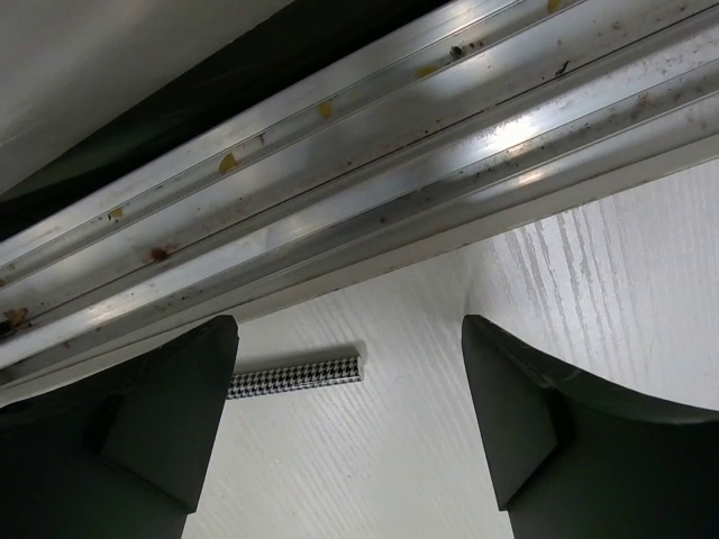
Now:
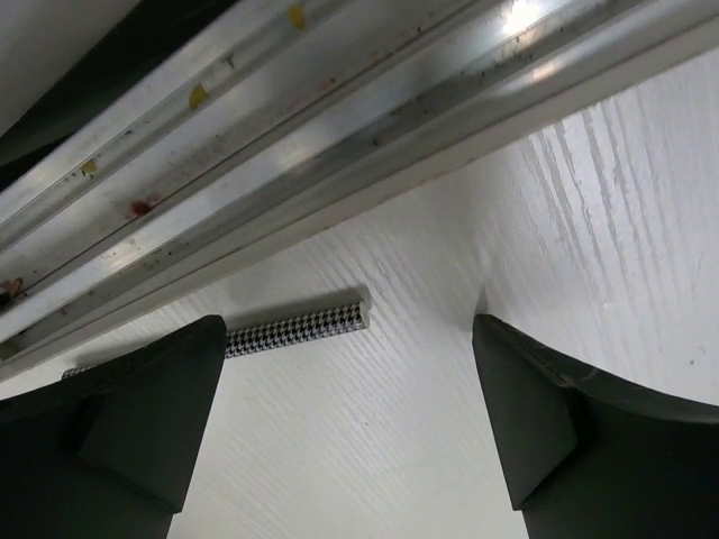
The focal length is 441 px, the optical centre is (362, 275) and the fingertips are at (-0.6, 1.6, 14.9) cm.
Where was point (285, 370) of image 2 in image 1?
[278, 417]
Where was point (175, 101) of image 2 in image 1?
[208, 165]
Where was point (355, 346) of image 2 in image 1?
[347, 398]
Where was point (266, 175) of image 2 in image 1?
[286, 238]
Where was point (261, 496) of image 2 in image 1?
out of view
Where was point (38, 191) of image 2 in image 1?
[64, 230]
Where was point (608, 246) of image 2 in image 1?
[575, 326]
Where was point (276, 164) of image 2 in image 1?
[296, 229]
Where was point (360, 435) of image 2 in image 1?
[341, 487]
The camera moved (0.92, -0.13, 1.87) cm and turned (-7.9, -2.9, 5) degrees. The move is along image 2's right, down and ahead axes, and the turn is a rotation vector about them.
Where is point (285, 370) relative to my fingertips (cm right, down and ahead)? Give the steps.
In image 1: (278, 417)
Lens distortion: small
Corrected for the turn = (278, 417) rotated by (7.9, 2.9, -5) degrees = (313, 357)
Shift in x = 313 - 285 = 28 px
Pixels from centre = 313 - 362 = -49 px
Depth = (focal length * move right - pixels from centre * move ahead) / shift = (441 * 0.92 - (-49) * 1.87) / 28 = (405.72 - (-91.63)) / 28 = 497.35 / 28 = 17.8 cm
Right of the camera = (x - centre x) * depth / focal length = (285 - 362) * 17.8 / 441 = -3.1 cm
Down from the camera = (y - centre y) * depth / focal length = (370 - 275) * 17.8 / 441 = 3.8 cm
From the fingertips = (right, down, depth) - fingertips = (-3.1, 3.8, 17.8) - (-0.6, 1.6, 14.9) = (-2.5, 2.2, 2.9) cm
Between the fingers? no
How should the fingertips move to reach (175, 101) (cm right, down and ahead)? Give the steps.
In image 1: (208, 165)
Lens distortion: small
Corrected for the turn = (208, 165) rotated by (7.9, 2.9, -5) degrees = (215, 114)
Shift in x = 215 - 175 = 40 px
Pixels from centre = 215 - 362 = -147 px
Depth = (focal length * move right - pixels from centre * move ahead) / shift = (441 * 0.92 - (-147) * 1.87) / 40 = (405.72 - (-274.89)) / 40 = 680.61 / 40 = 17.0 cm
Right of the camera = (x - centre x) * depth / focal length = (175 - 362) * 17.0 / 441 = -7.2 cm
Down from the camera = (y - centre y) * depth / focal length = (101 - 275) * 17.0 / 441 = -6.7 cm
From the fingertips = (right, down, depth) - fingertips = (-7.2, -6.7, 17.0) - (-0.6, 1.6, 14.9) = (-6.6, -8.3, 2.1) cm
Between the fingers? no
